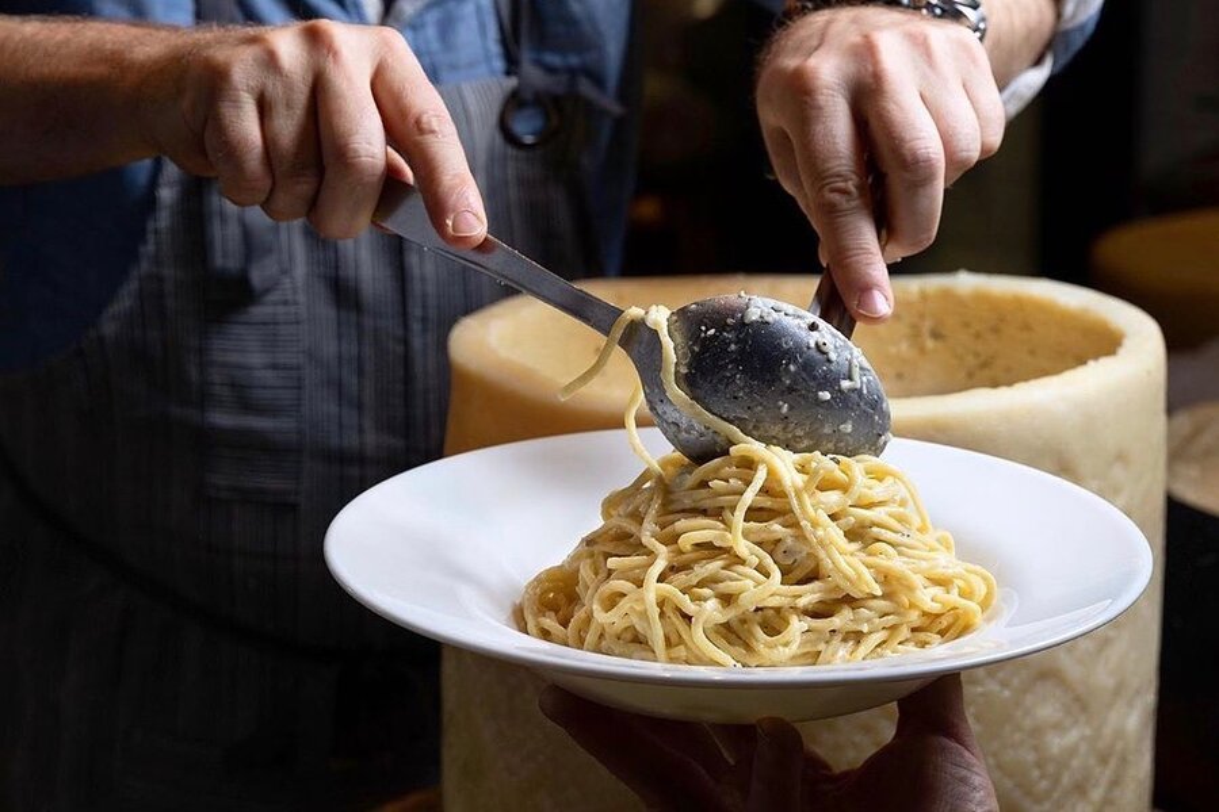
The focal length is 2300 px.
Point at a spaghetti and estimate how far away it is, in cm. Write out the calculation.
Location: (755, 559)
Edges: (543, 571), (990, 575)
Span in the image = sqrt((990 - 543)^2 + (575 - 571)^2) = 447 px
Real span: about 16.2 cm
Distance from the camera = focal length * real span / span in the image = 2300 * 16.2 / 447 = 83.4 cm
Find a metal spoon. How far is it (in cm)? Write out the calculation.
Location: (711, 347)
Edges: (374, 217), (886, 432)
Span in the image = sqrt((886 - 374)^2 + (432 - 217)^2) = 555 px
Real span: about 20.2 cm
Distance from the camera = focal length * real span / span in the image = 2300 * 20.2 / 555 = 83.7 cm
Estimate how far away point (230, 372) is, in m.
1.118
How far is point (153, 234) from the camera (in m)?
1.099
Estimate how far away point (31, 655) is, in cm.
117.3
